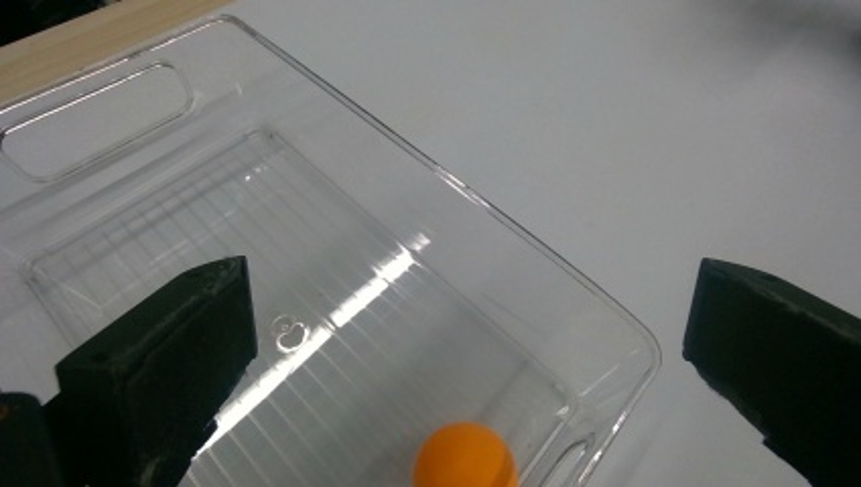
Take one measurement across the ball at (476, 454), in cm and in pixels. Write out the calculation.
Physical span ≈ 3.7 cm
Opposite edges: (417, 454), (512, 454)
Apparent span = 512 - 417 = 95 px
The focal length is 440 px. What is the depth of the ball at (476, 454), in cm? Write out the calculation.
Depth = focal length * physical span / apparent span = 440 * 3.7 / 95 = 17.1 cm
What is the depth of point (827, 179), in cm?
30.5
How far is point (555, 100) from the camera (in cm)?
32.8
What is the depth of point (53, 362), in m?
0.21
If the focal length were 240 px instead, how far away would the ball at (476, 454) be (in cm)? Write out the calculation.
Depth = focal length * physical span / apparent span = 240 * 3.7 / 95 = 9.3 cm
